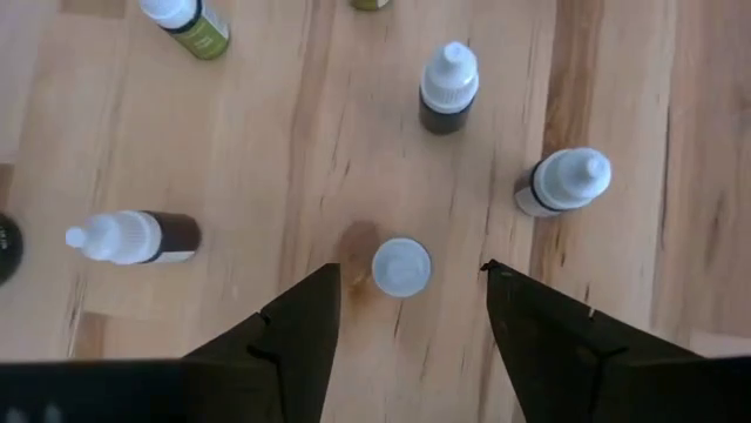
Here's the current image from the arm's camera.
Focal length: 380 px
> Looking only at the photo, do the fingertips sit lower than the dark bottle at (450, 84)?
Yes
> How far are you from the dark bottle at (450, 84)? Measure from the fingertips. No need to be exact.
6 centimetres
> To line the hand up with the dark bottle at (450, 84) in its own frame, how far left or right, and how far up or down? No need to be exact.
Right: 1 centimetre, up: 5 centimetres
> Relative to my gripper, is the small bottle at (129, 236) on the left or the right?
Left
